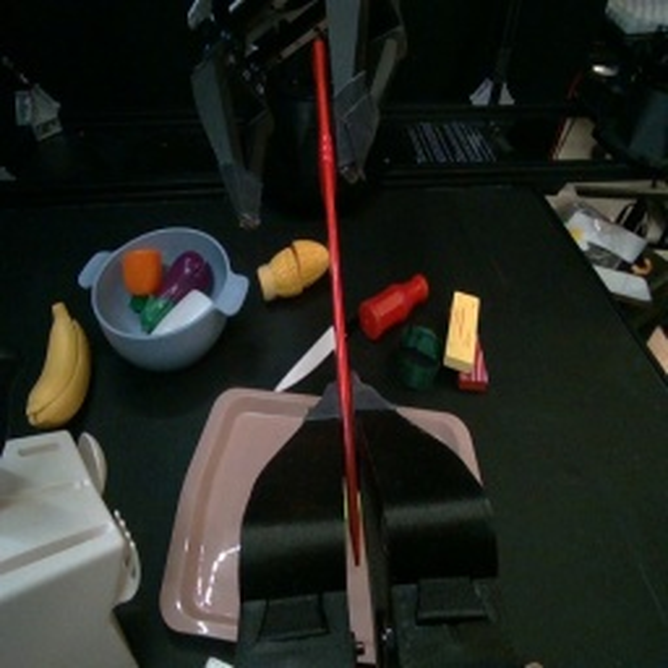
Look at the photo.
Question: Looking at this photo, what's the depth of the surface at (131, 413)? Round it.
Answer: Approximately 38 cm.

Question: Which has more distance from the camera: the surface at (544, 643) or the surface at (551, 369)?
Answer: The surface at (551, 369), it's more distant.

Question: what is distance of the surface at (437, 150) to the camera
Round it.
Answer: The depth is 68 cm.

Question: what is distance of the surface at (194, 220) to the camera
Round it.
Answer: About 56 cm from the camera.

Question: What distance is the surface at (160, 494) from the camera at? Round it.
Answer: Looks like 34 cm.

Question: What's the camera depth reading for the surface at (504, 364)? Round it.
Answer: That's 44 cm.

